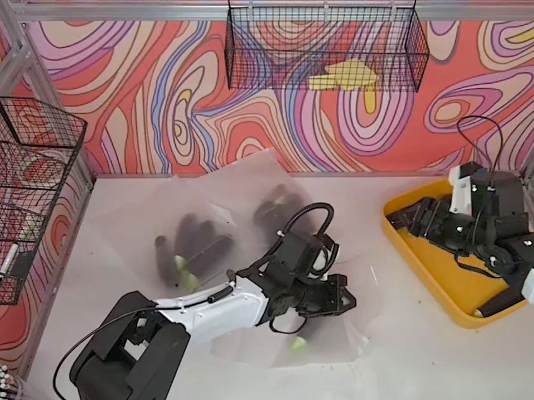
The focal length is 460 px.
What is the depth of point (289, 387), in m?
0.88
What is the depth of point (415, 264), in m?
0.97
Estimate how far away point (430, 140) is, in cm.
118.0
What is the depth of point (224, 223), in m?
1.10
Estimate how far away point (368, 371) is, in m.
0.90
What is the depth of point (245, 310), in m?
0.62
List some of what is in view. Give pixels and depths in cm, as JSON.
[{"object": "dark purple eggplant", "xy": [164, 264], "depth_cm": 101.9}, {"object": "yellow item in basket", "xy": [347, 75], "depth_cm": 92.7}]
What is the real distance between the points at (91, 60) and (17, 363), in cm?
66.0
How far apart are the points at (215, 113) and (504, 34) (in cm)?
66.3
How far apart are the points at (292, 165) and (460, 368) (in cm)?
64.1
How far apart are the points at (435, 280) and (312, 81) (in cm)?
46.4
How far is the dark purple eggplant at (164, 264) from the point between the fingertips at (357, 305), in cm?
43.4
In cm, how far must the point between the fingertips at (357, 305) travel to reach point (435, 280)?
18.4
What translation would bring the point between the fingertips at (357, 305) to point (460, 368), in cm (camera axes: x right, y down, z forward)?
20.9, 13.2, 4.0
